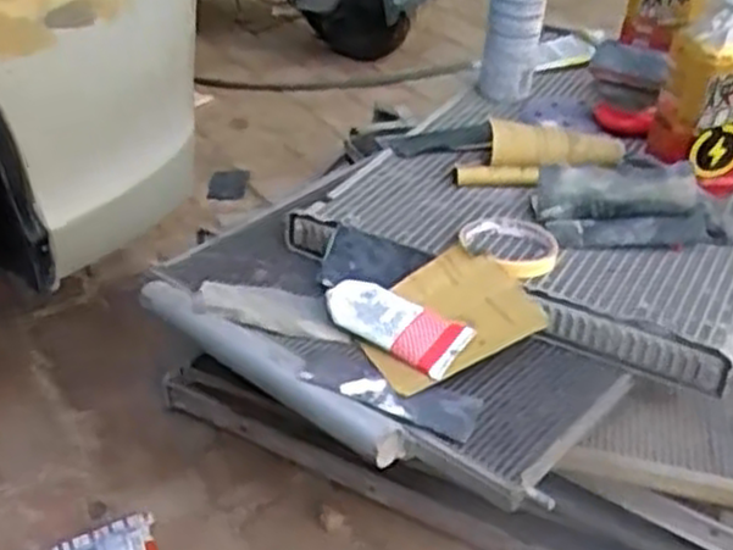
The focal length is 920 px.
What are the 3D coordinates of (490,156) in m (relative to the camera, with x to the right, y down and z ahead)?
(0.130, -0.126, 0.992)

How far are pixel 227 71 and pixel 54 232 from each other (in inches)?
48.96

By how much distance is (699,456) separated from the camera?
77.5cm

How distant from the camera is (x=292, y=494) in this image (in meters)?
1.038

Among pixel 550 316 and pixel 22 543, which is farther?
pixel 22 543

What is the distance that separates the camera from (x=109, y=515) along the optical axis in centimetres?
101.2

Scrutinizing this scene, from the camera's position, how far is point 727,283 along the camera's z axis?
33.12 inches

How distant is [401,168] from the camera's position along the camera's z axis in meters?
0.974

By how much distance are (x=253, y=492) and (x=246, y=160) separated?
30.35 inches

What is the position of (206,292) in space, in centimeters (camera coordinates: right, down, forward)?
(-14.2, 1.5, 80.8)

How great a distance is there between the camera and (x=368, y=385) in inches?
28.24

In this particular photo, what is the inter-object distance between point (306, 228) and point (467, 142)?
0.799ft

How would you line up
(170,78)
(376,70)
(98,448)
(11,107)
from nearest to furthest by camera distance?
(11,107) → (170,78) → (98,448) → (376,70)

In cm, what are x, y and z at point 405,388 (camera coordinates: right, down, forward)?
(2.9, 8.7, 71.9)

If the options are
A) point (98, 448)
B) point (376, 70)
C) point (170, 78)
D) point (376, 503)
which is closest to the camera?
point (170, 78)

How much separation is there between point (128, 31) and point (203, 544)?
1.783 ft

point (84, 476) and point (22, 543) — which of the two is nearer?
point (22, 543)

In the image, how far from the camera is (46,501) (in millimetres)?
1032

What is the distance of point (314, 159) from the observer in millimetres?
1671

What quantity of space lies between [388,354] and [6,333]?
30.22 inches

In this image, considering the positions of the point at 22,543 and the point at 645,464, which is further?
the point at 22,543

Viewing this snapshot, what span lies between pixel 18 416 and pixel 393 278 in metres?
0.607

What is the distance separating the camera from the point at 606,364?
2.554ft
